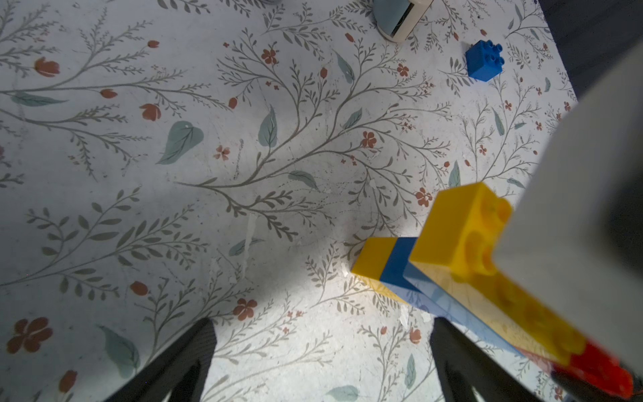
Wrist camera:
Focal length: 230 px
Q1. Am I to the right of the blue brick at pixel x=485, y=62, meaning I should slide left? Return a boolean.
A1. False

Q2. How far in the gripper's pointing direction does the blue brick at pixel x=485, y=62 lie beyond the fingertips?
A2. In the gripper's forward direction, the gap from the tips to the blue brick at pixel x=485, y=62 measures 9.3 in.

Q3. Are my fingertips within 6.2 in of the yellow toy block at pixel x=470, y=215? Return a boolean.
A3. True

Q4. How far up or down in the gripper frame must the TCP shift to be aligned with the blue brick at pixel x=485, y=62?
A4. Looking through the wrist camera, the vertical separation between the gripper's forward line and the blue brick at pixel x=485, y=62 is 4.1 in up.

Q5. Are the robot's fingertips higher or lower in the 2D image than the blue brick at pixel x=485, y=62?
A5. The robot's fingertips are lower in the 2D image.

